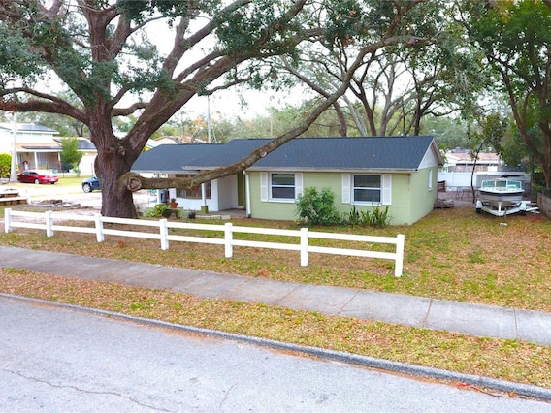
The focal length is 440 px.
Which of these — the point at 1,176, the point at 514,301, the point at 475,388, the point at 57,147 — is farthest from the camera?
the point at 57,147

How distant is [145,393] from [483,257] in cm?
978

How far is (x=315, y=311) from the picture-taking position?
7288mm

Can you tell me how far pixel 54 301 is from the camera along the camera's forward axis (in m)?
8.15

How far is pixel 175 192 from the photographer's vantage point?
22.5 m

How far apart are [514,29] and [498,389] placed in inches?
691

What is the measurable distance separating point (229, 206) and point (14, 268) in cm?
1238

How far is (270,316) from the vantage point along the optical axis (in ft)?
23.3

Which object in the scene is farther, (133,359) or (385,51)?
(385,51)

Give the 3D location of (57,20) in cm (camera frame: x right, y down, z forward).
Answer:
(-562, -479, 1135)

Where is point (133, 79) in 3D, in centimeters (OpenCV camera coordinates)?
(-391, -348, 1206)

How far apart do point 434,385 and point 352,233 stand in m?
10.5

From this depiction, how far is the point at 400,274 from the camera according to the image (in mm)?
9384

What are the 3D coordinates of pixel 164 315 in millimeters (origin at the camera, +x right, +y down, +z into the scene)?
(-1851, 1821, 7301)

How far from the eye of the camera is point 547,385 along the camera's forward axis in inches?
190

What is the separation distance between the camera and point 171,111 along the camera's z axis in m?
15.4

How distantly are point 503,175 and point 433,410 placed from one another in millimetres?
31442

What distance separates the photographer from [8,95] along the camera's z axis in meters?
12.9

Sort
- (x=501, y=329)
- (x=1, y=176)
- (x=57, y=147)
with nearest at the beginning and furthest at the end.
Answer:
(x=501, y=329) → (x=1, y=176) → (x=57, y=147)

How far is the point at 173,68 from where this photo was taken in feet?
48.4

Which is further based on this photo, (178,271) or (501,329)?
(178,271)

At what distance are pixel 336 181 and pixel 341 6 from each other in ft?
23.7
